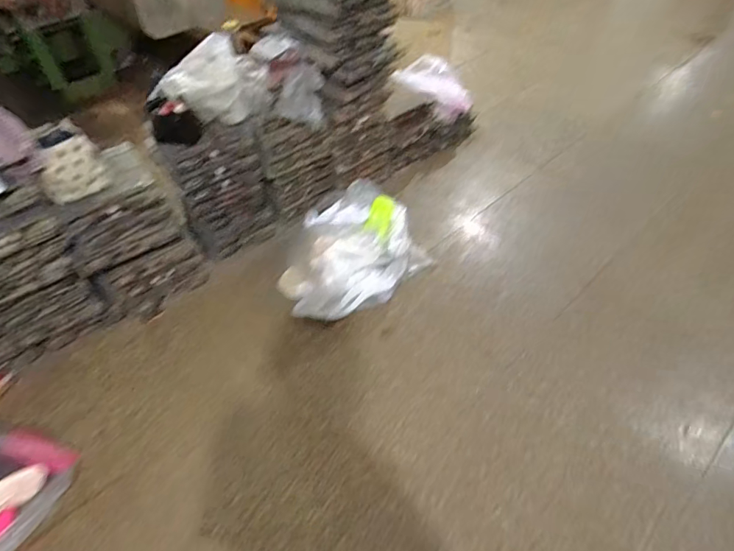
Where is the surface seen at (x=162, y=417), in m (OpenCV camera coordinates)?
(-0.778, 0.535, 1.516)

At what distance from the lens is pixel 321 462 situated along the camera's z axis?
1370mm

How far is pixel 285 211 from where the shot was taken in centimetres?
209.2

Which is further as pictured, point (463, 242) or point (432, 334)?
point (463, 242)

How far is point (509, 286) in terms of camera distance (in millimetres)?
1867

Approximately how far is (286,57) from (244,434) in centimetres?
145.8

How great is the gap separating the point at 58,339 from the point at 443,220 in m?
1.86

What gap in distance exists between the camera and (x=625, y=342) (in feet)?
5.56

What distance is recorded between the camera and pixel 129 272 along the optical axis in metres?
1.64

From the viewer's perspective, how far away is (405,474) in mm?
1340

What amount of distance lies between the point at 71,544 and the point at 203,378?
634 mm

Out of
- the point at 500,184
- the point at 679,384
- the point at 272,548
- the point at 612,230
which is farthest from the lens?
the point at 500,184

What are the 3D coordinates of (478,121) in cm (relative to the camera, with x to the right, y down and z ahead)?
(70.3, -98.5, 270.2)

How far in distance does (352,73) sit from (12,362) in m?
1.81

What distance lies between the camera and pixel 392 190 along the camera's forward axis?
2.40m

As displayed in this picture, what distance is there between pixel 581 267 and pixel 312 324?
3.955 feet

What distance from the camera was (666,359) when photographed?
163.5 centimetres

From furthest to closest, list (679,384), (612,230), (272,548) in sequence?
(612,230), (679,384), (272,548)

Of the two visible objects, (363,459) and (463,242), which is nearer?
(363,459)

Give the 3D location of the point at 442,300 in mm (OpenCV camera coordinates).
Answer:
(316, 108, 1809)

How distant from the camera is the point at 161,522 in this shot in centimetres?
126.0

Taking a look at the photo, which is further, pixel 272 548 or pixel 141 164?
pixel 141 164

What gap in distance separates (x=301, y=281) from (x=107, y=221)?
75.9 centimetres
